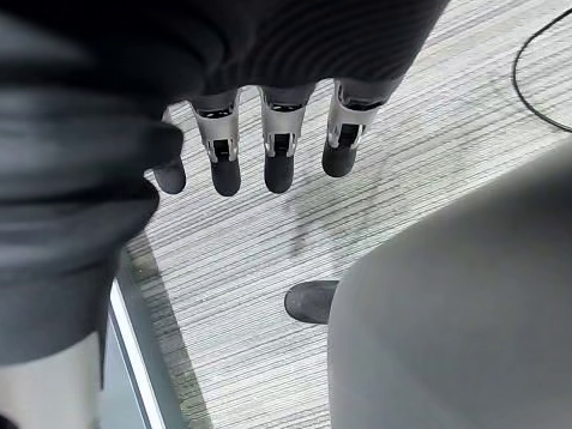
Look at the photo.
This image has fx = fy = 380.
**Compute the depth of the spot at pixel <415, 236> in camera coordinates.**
16.5 cm.

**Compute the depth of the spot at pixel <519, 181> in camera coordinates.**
14.5 cm.

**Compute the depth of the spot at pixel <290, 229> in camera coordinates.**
61.9 cm.

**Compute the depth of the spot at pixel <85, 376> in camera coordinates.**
7.1 cm.

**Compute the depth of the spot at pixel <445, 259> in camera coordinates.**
14.3 cm.

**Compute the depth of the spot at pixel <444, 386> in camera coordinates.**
12.4 cm.

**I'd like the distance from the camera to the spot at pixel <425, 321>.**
13.6 cm.

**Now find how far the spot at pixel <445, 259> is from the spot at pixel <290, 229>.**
47.9 cm.

